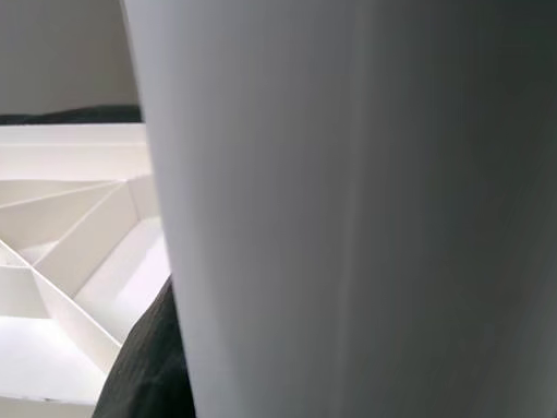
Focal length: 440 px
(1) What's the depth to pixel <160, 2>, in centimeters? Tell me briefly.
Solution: In this image, the depth of pixel <160, 2> is roughly 4.4 cm.
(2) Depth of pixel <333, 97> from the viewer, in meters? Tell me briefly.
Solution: The estimated depth of pixel <333, 97> from the camera is 0.045 m.
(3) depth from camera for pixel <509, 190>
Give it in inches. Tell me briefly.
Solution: The range from the camera to pixel <509, 190> is 1.9 in.
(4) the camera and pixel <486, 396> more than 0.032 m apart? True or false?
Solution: True.
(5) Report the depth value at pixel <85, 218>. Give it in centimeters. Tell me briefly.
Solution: The camera sees pixel <85, 218> at a depth of 25.1 cm.
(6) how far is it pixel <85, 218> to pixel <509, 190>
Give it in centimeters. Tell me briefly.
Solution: The distance of pixel <85, 218> from pixel <509, 190> is about 24.4 cm.
